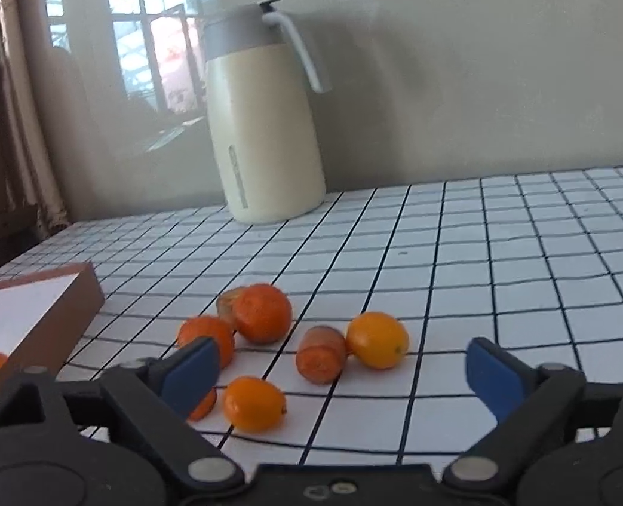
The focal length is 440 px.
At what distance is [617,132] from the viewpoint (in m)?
0.485

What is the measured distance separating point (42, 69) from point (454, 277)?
88.7 centimetres

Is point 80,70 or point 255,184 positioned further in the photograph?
point 80,70

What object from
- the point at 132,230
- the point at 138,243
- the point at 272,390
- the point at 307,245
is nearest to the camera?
the point at 272,390

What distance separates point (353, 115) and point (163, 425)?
581 millimetres

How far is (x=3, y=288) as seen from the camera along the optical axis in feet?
1.394

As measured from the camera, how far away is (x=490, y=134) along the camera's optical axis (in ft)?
1.804

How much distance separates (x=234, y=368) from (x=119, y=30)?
663 millimetres

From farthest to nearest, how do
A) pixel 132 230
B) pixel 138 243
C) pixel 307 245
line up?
pixel 132 230 > pixel 138 243 > pixel 307 245

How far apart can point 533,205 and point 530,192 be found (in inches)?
1.67

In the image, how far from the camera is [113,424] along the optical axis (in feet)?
0.266

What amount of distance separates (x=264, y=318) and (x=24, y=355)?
0.187 meters

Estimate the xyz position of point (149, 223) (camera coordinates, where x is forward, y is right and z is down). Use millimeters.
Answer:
(688, -263, -47)

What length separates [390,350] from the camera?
24.5 centimetres

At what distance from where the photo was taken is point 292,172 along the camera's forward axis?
535mm

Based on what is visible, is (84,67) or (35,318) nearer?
(35,318)

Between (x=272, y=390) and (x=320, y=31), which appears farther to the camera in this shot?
(x=320, y=31)

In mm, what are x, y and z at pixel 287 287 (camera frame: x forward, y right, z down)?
(386, -21, 30)

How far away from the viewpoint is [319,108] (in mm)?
613

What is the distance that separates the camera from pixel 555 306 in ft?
0.871

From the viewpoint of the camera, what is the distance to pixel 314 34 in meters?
0.572

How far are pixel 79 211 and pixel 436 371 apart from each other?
2.792 ft

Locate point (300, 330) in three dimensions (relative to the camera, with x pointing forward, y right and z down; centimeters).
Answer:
(31.8, -0.8, 5.5)
